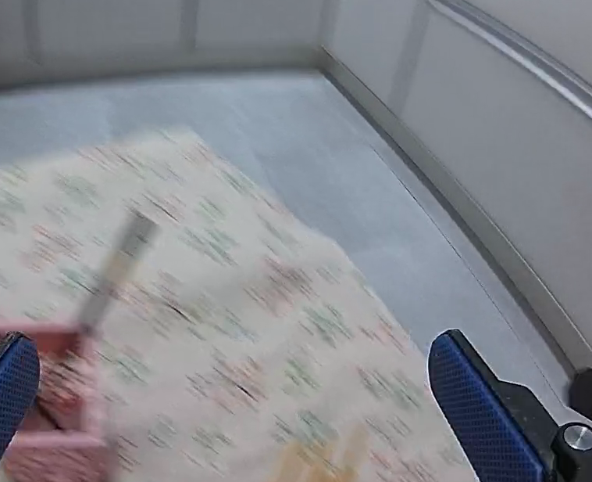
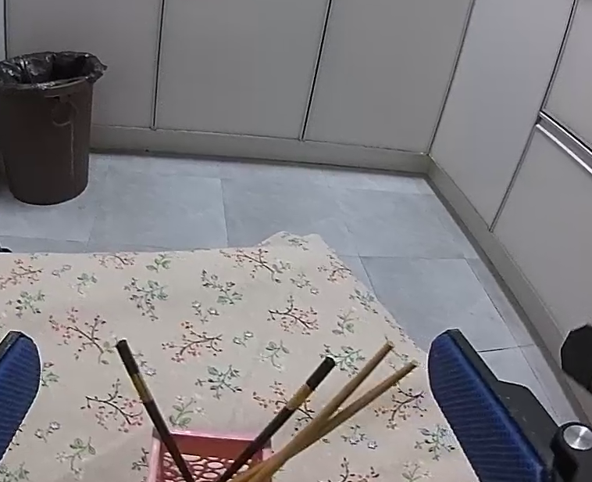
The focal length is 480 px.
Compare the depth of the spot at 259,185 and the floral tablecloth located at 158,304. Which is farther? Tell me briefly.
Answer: The spot at 259,185, it's more distant.
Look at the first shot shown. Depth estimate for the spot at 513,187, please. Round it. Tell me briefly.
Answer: Roughly 32 inches from the viewpoint.
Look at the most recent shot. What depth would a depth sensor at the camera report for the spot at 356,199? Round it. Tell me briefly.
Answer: The camera is 51 inches from the spot at 356,199.
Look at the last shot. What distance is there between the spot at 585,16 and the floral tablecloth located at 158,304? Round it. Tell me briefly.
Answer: Close to 37 inches.
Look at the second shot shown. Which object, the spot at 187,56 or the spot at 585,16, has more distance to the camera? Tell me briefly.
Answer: The spot at 187,56 lies farther out.
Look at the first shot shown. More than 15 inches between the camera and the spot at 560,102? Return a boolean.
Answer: True
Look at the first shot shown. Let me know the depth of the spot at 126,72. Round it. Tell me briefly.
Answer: Roughly 46 inches from the viewpoint.
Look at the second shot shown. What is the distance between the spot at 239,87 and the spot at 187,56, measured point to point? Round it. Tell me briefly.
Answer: I get 6 inches.
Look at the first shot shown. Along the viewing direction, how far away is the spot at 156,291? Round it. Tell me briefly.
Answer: Its depth is about 16 inches.
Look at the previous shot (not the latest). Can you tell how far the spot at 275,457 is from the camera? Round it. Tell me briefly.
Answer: That's 13 inches.
